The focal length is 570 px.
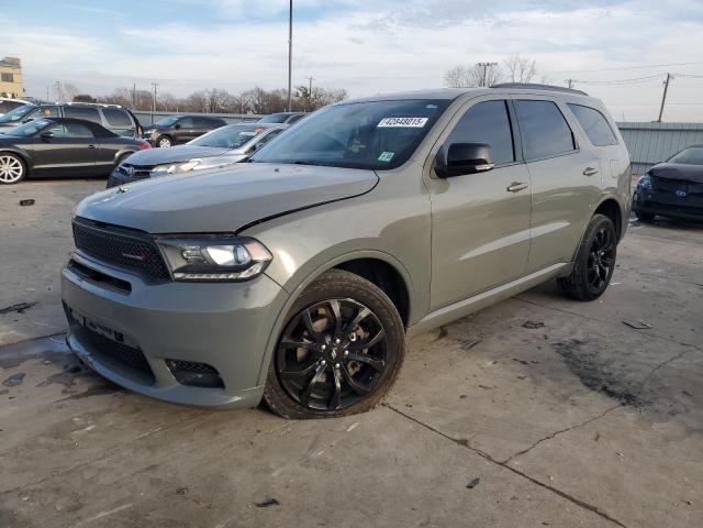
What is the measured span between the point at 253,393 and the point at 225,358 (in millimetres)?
234

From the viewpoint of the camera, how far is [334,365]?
288 cm

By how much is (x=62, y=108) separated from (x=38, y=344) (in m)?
13.8

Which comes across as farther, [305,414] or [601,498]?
[305,414]

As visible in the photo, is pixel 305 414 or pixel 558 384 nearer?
pixel 305 414

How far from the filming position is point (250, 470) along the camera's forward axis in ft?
8.47

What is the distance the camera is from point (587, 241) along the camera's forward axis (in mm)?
4824

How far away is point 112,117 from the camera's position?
51.5 ft

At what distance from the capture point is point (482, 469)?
2623 mm

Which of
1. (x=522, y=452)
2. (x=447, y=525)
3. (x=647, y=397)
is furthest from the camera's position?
(x=647, y=397)

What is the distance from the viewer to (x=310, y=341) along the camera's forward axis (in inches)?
110

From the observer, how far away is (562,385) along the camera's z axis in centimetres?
351

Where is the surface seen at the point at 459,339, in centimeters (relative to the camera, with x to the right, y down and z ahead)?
(80, 55, 420)

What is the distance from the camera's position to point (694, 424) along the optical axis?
309 centimetres

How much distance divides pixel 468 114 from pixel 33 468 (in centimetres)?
307

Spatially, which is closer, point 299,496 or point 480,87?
point 299,496

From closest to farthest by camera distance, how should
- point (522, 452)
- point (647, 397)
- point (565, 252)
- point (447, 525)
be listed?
1. point (447, 525)
2. point (522, 452)
3. point (647, 397)
4. point (565, 252)

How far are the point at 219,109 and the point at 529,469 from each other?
6452cm

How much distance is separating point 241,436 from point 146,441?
45 cm

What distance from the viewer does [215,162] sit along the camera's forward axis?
8.05 m

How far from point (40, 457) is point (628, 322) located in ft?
14.1

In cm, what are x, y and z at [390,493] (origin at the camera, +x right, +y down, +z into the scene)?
(17, 98, 244)

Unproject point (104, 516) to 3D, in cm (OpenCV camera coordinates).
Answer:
(-98, 100, 227)
